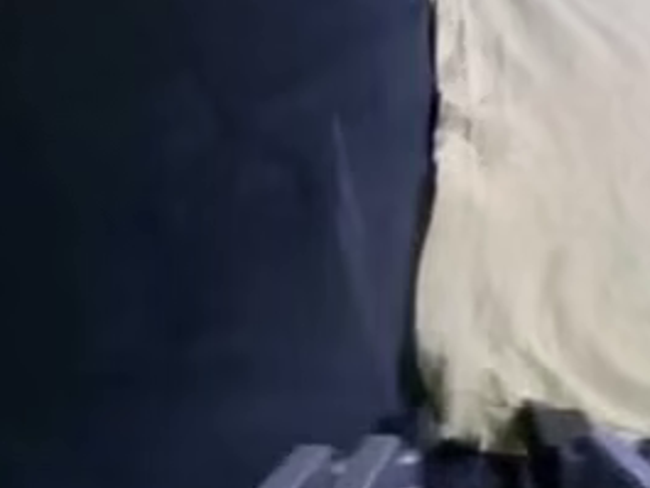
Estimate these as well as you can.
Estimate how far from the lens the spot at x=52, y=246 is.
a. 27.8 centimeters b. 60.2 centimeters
a
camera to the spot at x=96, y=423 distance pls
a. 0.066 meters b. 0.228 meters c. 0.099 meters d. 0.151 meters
b
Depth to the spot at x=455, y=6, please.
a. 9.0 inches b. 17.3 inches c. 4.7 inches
b
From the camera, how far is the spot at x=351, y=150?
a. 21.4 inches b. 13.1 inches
b
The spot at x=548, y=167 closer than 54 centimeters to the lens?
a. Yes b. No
a
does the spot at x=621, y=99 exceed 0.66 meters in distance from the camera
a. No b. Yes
a
